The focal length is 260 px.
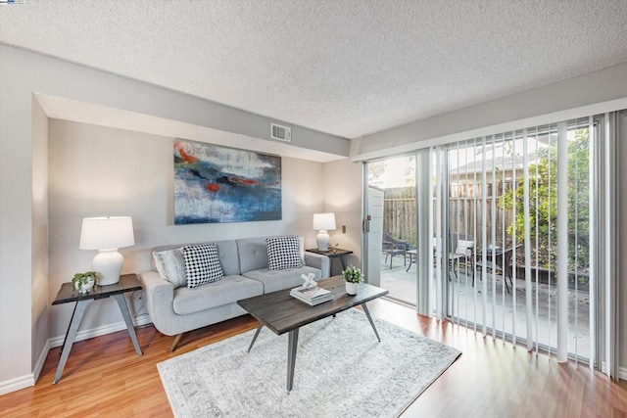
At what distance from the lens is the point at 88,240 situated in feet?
7.30

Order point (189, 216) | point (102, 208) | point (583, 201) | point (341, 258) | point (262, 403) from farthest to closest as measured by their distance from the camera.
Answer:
point (341, 258) → point (189, 216) → point (102, 208) → point (583, 201) → point (262, 403)

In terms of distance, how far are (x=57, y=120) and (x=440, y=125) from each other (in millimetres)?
3939

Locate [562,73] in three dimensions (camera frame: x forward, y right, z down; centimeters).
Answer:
(215, 204, -111)

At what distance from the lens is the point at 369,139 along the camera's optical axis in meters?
3.88

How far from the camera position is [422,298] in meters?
3.20

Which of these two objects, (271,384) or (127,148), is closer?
(271,384)

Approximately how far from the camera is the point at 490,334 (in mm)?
2664

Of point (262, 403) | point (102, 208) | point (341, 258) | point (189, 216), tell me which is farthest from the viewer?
point (341, 258)

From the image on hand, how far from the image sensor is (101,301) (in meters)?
2.69

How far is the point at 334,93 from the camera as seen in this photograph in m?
2.54

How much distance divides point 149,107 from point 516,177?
3.48 meters

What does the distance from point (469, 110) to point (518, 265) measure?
65.2 inches

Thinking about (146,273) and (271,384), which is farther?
(146,273)

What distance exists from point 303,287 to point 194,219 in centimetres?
165

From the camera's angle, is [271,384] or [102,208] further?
[102,208]

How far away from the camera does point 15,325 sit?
1.86 metres

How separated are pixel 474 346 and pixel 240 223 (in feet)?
9.81

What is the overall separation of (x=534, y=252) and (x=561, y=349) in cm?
83

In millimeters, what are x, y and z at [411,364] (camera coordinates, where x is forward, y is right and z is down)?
(2143, 805, 1273)

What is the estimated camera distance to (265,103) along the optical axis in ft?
9.09

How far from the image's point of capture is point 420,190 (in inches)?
126

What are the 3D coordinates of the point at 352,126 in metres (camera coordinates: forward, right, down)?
(3.54, 0.52, -1.11)
